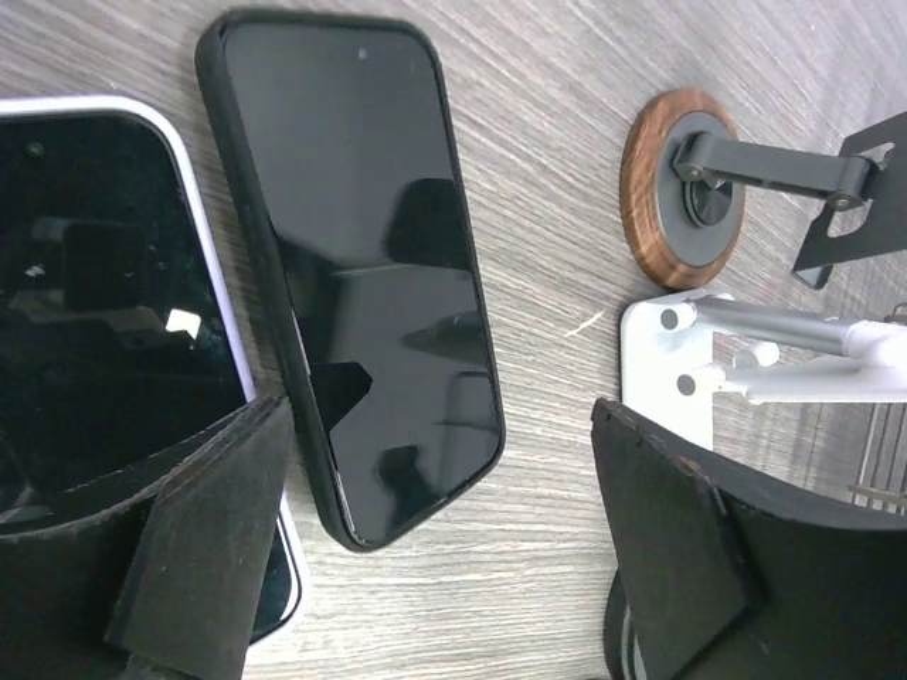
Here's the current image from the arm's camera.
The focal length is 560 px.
1. What's the approach distance from the fingertips to the black phone?
Still 0.036 metres.
2. left or right of the jaws: the black phone
That's left.
3. Please tell me the depth of the phone stand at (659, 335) as seen from the camera.
About 0.246 metres from the camera.
4. side-to-side offset of the phone stand from fingertips
Just about 0.095 metres right.
